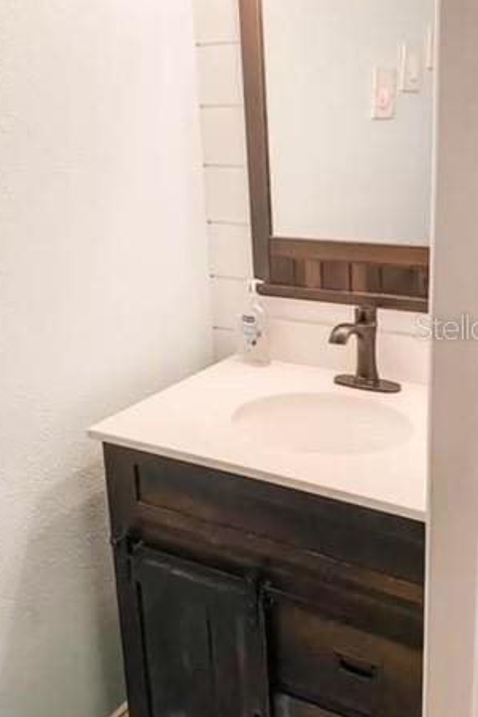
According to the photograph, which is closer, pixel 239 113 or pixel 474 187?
pixel 474 187

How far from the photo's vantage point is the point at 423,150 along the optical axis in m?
1.70

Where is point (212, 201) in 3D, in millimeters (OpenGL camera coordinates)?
(-64, 383, -2015)

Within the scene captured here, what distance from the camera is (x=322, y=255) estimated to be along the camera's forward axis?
189cm

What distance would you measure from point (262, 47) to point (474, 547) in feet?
4.53

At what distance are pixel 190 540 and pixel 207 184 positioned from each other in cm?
87

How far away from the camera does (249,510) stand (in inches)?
59.6

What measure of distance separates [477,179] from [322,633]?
105cm

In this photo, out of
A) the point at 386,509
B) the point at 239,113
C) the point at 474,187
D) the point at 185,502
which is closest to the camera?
the point at 474,187

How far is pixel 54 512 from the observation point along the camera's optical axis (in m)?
1.75

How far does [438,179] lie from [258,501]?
0.91m

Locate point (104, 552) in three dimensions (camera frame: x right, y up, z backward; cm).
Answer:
(-31, -44, -190)

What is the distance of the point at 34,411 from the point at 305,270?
692 millimetres

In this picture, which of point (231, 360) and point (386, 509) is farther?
point (231, 360)

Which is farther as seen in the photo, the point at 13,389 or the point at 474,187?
the point at 13,389

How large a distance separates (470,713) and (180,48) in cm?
154

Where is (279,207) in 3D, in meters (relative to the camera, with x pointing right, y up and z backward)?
(0.09, 0.35, -1.92)

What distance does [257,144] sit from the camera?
1882mm

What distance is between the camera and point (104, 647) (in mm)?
1940

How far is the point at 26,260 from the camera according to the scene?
5.19 ft

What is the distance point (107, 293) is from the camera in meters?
1.79

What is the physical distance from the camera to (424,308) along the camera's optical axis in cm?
177

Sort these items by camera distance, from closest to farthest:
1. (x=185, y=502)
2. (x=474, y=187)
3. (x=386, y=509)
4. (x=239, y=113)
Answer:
(x=474, y=187), (x=386, y=509), (x=185, y=502), (x=239, y=113)
